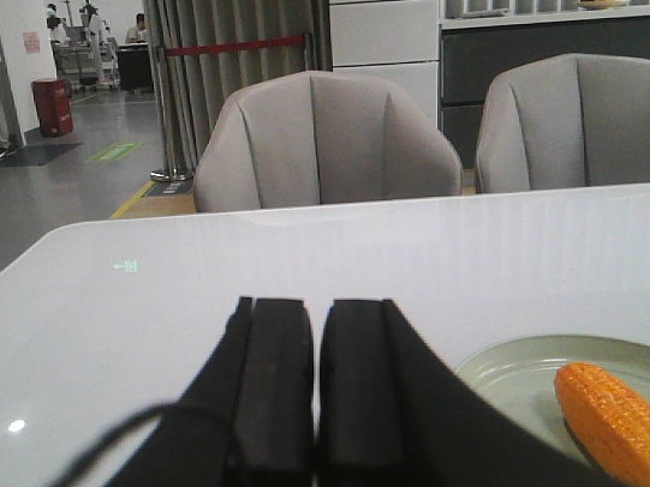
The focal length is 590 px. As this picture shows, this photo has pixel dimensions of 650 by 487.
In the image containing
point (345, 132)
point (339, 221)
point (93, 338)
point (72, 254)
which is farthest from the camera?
point (345, 132)

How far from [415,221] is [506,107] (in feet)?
1.528

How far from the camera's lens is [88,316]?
1.947ft

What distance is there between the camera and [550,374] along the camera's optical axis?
1.439ft

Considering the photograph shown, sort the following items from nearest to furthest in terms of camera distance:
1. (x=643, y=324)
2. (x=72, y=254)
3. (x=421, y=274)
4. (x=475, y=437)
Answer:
(x=475, y=437) < (x=643, y=324) < (x=421, y=274) < (x=72, y=254)

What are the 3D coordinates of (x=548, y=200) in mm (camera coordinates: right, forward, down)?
(315, 837, -61)

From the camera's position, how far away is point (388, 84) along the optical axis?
1146 millimetres

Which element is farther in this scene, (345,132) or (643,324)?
(345,132)

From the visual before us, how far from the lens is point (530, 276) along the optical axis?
0.615 meters

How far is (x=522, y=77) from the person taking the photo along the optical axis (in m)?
1.158

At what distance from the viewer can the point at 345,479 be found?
3.04 inches

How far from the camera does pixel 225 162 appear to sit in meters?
1.045

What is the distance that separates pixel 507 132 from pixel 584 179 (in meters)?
0.199

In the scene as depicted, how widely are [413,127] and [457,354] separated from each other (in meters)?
0.676

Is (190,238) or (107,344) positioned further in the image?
(190,238)

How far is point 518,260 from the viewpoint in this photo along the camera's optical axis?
0.654 meters

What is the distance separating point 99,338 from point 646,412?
1.445ft

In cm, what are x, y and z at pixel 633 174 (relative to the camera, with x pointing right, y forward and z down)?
(59.5, 114.4, -13.4)

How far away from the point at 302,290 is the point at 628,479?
359 mm

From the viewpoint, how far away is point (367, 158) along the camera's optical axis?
1131mm

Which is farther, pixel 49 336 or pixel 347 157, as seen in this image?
pixel 347 157

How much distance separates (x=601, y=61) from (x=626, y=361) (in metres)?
0.910

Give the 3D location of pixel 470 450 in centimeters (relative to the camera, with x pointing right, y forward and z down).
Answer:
(1.7, 7.0, 2.4)
